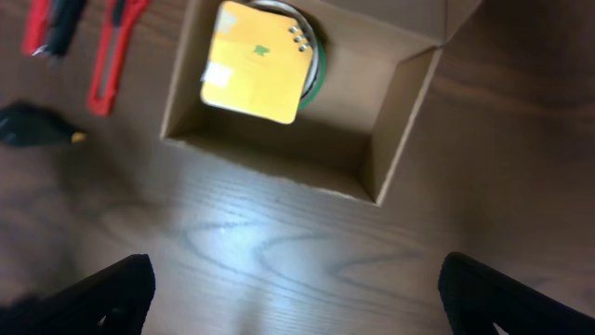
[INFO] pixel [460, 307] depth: 84mm.
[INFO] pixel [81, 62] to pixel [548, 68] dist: 511mm.
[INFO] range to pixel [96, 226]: 375mm.
